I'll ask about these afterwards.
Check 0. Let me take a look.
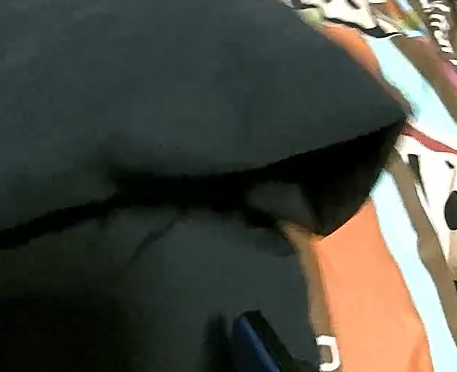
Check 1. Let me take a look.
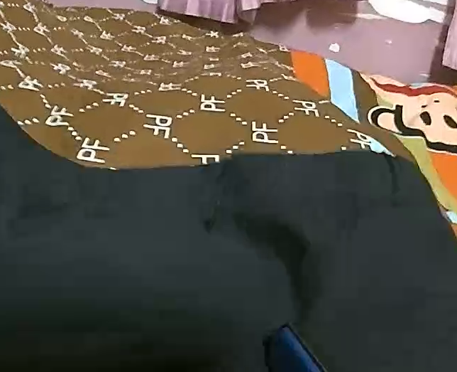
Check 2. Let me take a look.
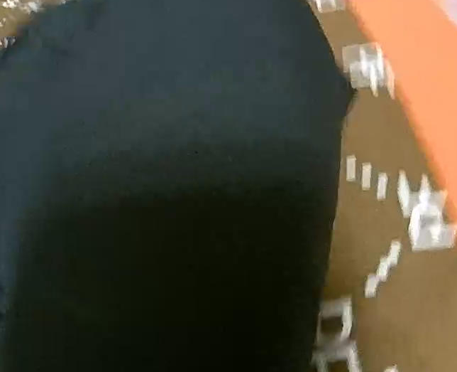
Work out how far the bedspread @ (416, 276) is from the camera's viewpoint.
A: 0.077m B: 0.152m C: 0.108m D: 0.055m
B
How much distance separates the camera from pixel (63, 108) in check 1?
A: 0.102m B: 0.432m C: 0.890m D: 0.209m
B
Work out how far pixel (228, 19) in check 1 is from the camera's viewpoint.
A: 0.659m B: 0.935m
B
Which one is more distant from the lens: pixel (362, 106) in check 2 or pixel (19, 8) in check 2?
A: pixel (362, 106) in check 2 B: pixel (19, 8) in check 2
B
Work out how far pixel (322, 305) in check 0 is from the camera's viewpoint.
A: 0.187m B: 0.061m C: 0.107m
A
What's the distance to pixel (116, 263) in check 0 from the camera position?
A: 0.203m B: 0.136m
B
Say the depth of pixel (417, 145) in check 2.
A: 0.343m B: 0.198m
B
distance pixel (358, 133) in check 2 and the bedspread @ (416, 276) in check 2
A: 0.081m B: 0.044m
A
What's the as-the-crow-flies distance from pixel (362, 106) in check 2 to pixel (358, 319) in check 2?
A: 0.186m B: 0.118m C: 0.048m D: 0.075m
B
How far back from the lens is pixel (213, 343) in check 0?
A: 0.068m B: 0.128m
B
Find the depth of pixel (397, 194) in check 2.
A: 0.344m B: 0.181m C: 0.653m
B
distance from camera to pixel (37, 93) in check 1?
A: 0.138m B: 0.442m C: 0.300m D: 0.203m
B
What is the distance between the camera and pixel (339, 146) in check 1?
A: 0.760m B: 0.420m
B
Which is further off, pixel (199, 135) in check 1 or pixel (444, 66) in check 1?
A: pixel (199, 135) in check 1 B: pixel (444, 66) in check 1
B
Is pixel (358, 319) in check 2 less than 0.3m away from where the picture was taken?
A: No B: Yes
B
